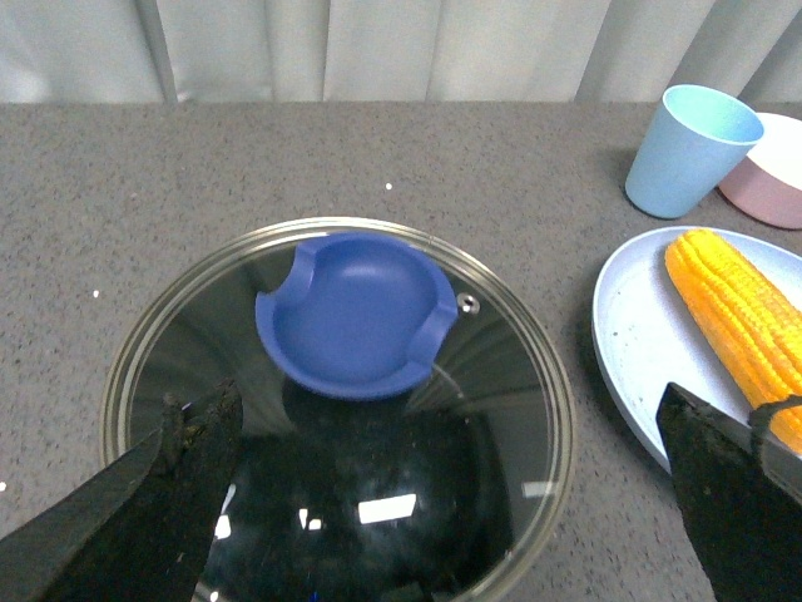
Is the corn at pixel [749, 325] positioned less than 8 inches from the arm's fingertips?
(A) No
(B) Yes
A
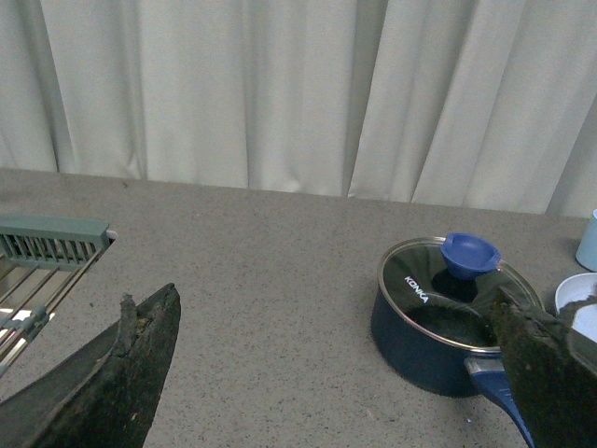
Is the pot at pixel [440, 284] positioned less than 7 inches from the arm's fingertips?
(A) No
(B) Yes
A
